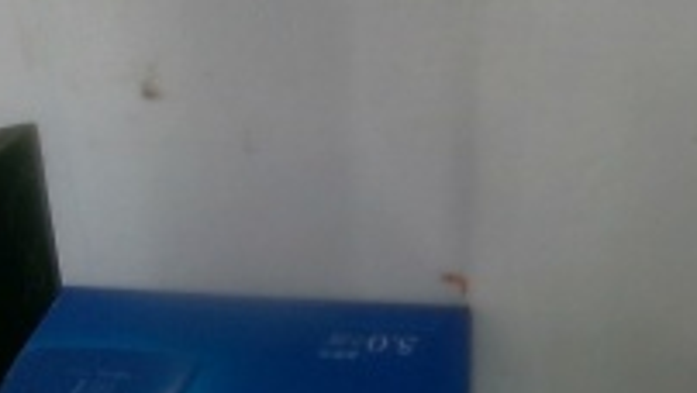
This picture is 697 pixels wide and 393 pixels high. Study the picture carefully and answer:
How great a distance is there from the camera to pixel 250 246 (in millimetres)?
298

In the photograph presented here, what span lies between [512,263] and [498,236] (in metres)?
0.012

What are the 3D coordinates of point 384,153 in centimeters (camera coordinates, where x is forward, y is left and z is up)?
(27.3, -1.3, 1.6)

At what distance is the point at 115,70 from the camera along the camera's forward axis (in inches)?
10.94

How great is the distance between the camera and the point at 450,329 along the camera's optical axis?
281 millimetres

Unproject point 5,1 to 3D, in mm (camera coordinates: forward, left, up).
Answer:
(274, 129, 73)

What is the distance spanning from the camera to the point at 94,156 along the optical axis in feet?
0.965

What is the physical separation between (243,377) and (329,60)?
0.370 ft

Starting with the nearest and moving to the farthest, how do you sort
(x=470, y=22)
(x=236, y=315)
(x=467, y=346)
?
(x=470, y=22) < (x=467, y=346) < (x=236, y=315)

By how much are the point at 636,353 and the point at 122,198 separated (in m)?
0.208

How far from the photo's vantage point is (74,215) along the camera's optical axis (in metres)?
0.307

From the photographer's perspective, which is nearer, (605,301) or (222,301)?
(605,301)

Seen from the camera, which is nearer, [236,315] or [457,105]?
[457,105]

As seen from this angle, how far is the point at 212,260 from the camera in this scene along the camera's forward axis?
0.305m

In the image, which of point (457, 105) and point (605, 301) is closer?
point (457, 105)

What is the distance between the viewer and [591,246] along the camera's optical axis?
0.903ft

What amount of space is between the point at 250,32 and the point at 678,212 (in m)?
0.163

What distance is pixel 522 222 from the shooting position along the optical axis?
276 millimetres

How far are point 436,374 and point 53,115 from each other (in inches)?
6.86

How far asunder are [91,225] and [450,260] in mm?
146

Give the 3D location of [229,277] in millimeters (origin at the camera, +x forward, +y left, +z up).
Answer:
(306, 48, -32)

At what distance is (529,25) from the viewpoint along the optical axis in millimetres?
247

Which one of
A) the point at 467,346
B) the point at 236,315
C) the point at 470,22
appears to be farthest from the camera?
the point at 236,315
